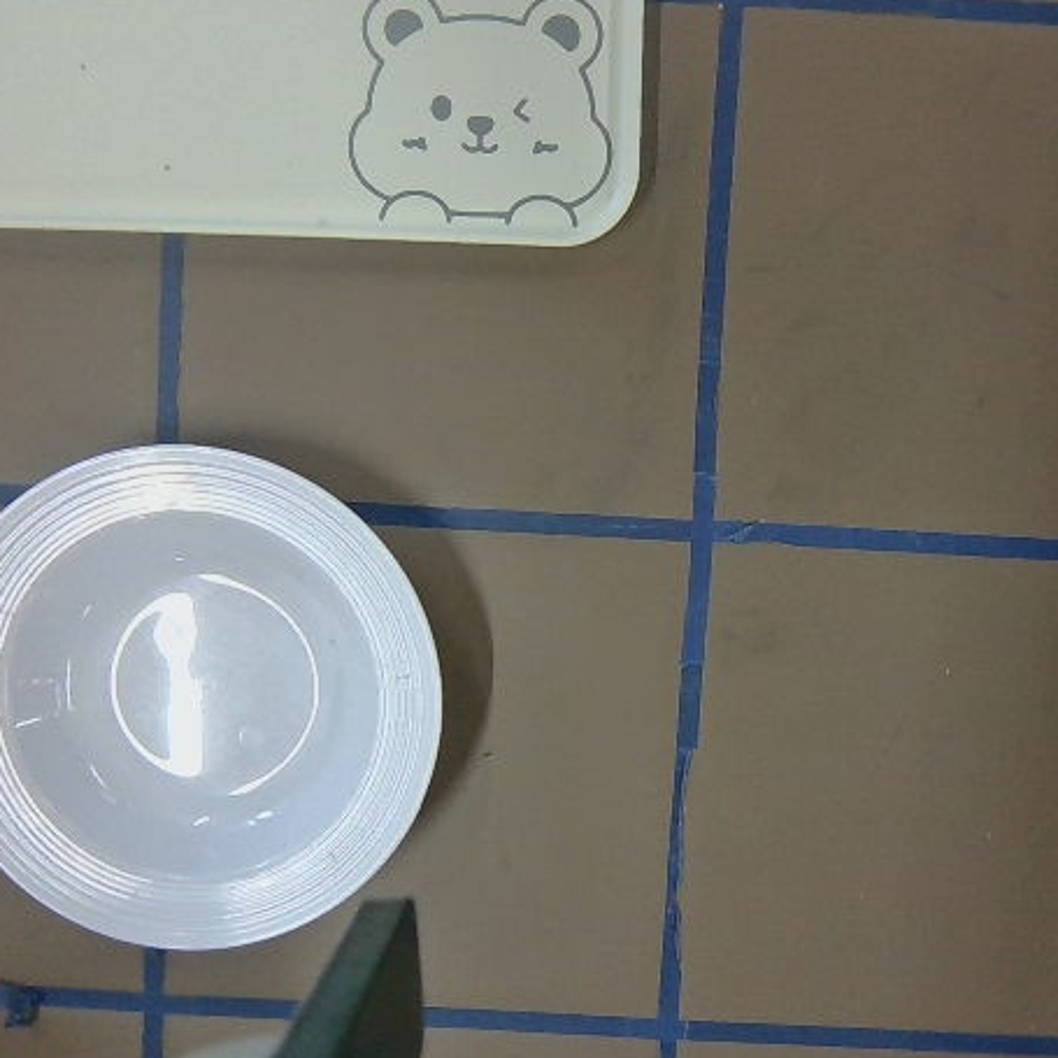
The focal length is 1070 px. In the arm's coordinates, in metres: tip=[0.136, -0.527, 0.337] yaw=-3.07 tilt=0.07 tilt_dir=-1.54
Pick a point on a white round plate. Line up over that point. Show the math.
White round plate: pixel (182, 666)
Spot straight below the gripper: (688, 638)
Offset right in the picture ≈ -0.232 m
Offset up in the picture ≈ -0.009 m
Picture right, in the arm's axes = (cos(yaw), sin(yaw)) = (cos(-3.07), sin(-3.07)) = (-0.997, -0.072)
Picture up, in the arm's axes = (-sin(yaw), cos(yaw)) = (0.072, -0.997)
Move = offset right × picture right + offset up × picture up = -0.232 × (-0.997, -0.072) + (-0.009) × (0.072, -0.997) = (0.231, 0.026) m
Target = tip + move = (0.136, -0.527) + (0.231, 0.026) = (0.367, -0.501) m
Distance to move = √(0.231² + 0.026²) = 0.232 m
Lined up before the move (within 0.02 m)? 0.232 ≥ 0.02, so no
